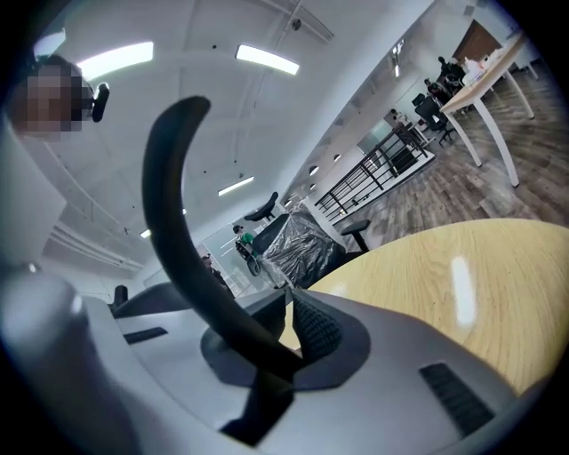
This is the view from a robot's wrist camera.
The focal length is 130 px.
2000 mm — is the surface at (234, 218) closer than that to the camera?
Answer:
No
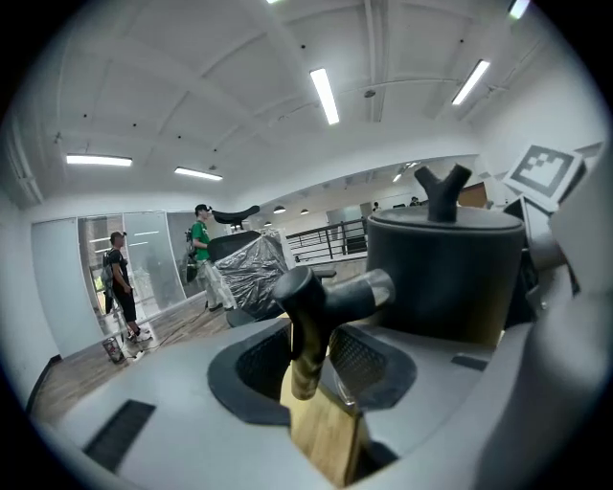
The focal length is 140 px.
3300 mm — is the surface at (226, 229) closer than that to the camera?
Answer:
No
